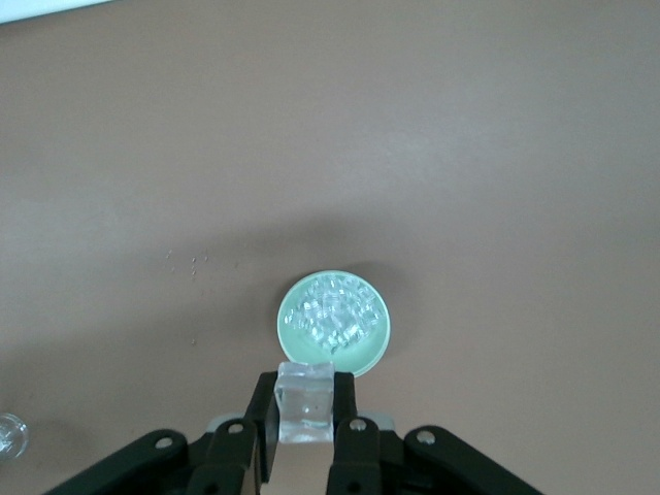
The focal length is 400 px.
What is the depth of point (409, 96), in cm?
47.8
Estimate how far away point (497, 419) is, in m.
0.53
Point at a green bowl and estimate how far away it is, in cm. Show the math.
Location: (361, 356)
Endpoints: (279, 307), (389, 332)
Size in the image = √((389 − 279)² + (332 − 307)²) = 113 px
Physical size ≈ 13.4 cm
Depth = focal length × physical size ÷ size in the image = 400 × 13.4 ÷ 113 = 47.4 cm
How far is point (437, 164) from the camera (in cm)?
48.9
